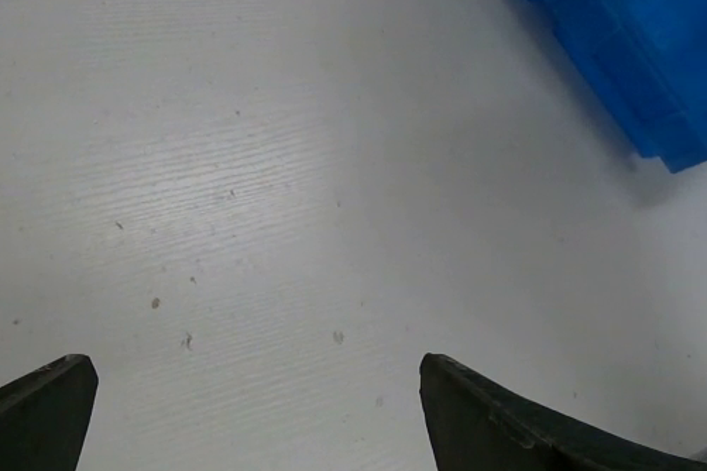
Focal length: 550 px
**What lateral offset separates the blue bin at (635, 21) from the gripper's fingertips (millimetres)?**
About 248 mm to the right.

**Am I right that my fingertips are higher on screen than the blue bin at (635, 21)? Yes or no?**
No.

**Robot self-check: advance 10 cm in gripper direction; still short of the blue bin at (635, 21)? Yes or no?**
yes

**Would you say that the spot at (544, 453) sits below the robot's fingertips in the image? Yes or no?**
Yes.

